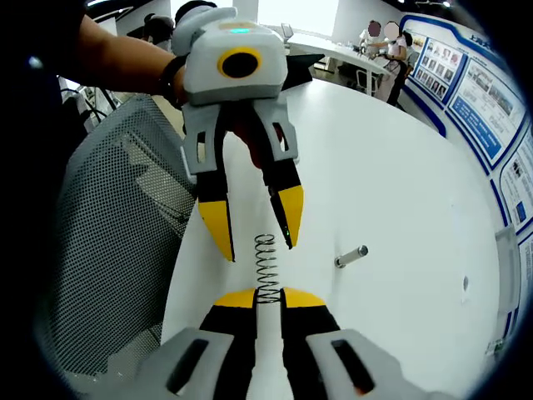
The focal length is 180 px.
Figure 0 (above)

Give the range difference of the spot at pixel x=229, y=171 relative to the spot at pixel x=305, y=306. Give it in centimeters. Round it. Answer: 18
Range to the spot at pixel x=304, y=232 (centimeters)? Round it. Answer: 22
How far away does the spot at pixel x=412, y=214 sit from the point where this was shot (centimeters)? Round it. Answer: 25
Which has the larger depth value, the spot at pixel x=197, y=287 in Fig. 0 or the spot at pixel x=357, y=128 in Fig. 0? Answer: spot at pixel x=357, y=128 in Fig. 0
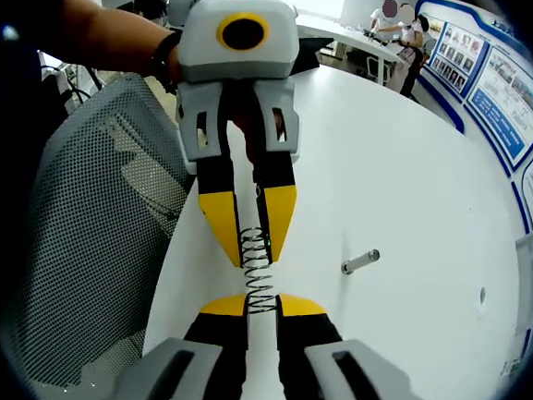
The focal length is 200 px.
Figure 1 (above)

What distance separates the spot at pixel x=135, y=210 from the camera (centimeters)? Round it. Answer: 19
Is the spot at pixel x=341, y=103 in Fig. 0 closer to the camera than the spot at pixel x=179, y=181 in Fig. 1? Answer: Nope
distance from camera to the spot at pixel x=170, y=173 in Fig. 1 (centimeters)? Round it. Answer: 23
